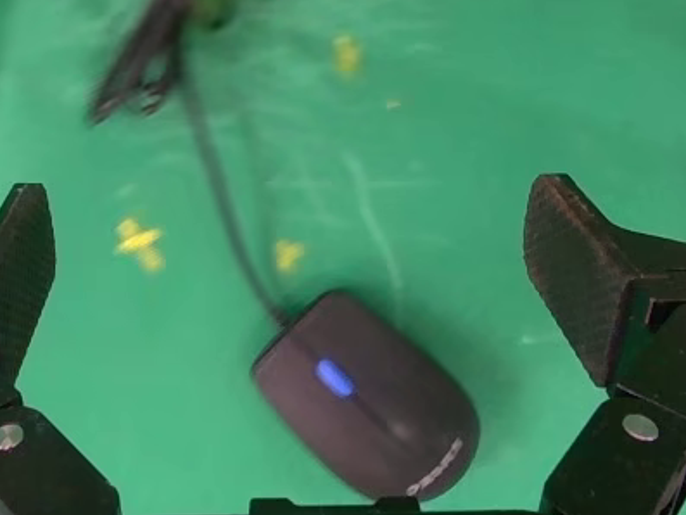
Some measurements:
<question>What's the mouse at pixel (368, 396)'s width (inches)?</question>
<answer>2.3 in</answer>
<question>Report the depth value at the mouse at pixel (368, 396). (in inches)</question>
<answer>11.5 in</answer>
